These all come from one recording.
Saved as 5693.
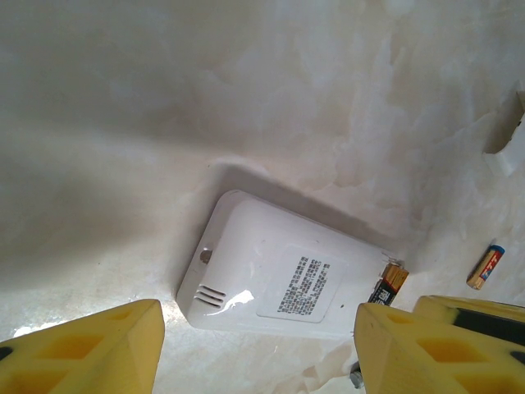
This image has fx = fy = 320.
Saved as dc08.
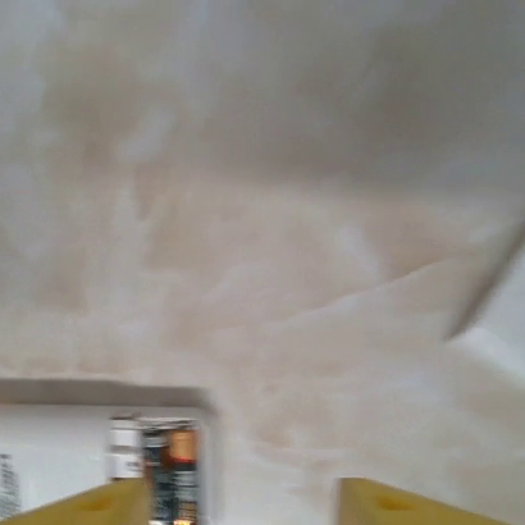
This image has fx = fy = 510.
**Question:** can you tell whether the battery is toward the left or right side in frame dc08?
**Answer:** left

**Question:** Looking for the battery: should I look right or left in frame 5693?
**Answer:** right

